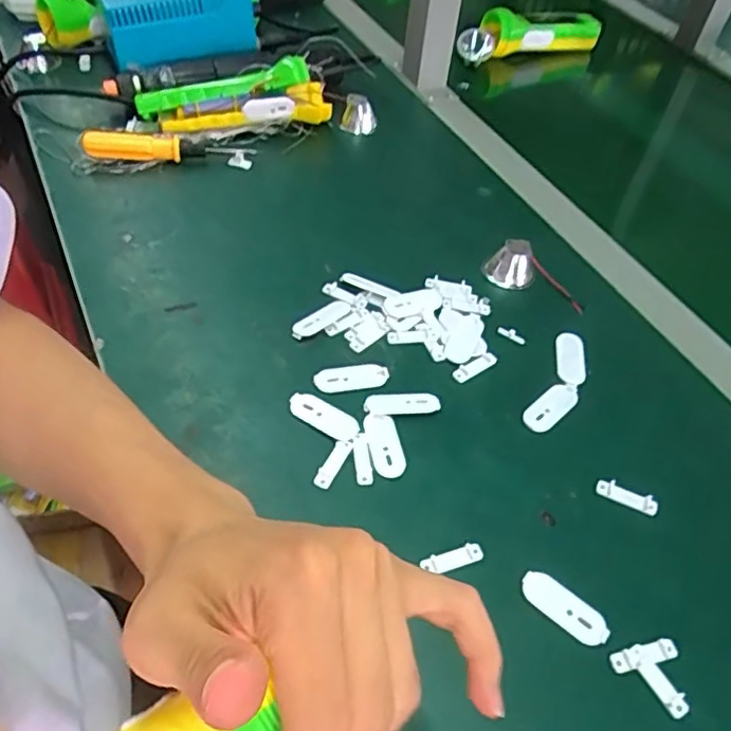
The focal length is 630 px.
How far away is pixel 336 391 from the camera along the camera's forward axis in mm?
431

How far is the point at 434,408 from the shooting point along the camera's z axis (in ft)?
1.390

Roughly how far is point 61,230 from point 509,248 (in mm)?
364

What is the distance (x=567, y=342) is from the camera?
47.7 centimetres

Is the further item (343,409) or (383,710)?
(343,409)

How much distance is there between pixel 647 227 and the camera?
112.7cm

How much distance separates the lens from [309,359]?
44.8cm

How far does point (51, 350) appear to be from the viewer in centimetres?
33.2

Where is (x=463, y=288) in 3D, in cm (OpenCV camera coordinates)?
(7.9, -6.2, 50.7)

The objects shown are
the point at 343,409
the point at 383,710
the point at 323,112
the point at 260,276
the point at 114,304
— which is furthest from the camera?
the point at 323,112

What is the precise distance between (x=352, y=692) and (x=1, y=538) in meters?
0.278

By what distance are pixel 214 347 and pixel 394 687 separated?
0.306 metres

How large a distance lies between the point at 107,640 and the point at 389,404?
25.6 centimetres

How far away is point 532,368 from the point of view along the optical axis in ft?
1.507

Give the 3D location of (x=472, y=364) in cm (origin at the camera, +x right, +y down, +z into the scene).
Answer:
(7.7, 0.0, 45.0)

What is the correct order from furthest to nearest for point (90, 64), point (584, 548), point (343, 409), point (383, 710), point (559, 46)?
point (559, 46)
point (90, 64)
point (343, 409)
point (584, 548)
point (383, 710)

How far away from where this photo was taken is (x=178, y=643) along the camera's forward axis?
0.169m

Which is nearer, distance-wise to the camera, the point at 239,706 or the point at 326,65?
the point at 239,706

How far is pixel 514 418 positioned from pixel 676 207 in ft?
2.624

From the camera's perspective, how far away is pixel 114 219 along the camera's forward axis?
0.553m

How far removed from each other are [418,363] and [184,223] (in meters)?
0.254

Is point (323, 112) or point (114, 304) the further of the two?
point (323, 112)

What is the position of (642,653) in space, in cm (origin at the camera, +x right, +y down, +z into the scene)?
(14.6, 15.2, 32.5)
